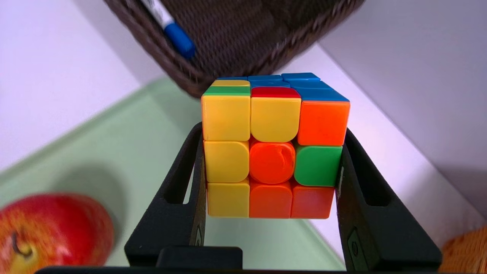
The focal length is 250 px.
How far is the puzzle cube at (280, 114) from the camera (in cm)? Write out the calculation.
Actual span ≈ 2.0 cm
Opposite edges: (250, 113), (299, 115)
Apparent span = √((299 - 250)² + (115 - 113)²) = 49 px
Distance = focal length × actual span / apparent span = 250 × 2.0 / 49 = 10.2 cm
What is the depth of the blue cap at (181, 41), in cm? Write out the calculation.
Actual span ≈ 4.0 cm
Opposite edges: (169, 24), (192, 56)
Apparent span = √((192 - 169)² + (56 - 24)²) = 39 px
Distance = focal length × actual span / apparent span = 250 × 4.0 / 39 = 25.6 cm
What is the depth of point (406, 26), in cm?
22.6
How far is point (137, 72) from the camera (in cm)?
27.7
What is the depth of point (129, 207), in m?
0.232
